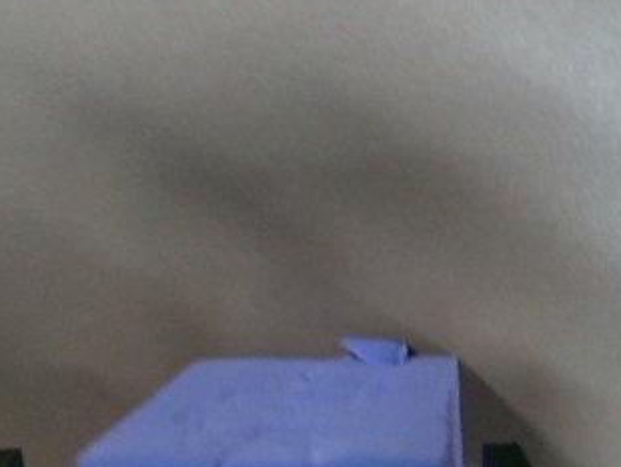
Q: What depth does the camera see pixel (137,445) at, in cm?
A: Roughly 12.8 cm.
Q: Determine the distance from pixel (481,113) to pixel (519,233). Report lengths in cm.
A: Roughly 2.7 cm.
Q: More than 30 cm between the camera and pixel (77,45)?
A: Nope.
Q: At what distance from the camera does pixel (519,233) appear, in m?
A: Roughly 0.166 m.
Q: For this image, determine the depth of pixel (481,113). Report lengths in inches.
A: Roughly 6.5 in.
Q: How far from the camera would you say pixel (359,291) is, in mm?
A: Roughly 177 mm.
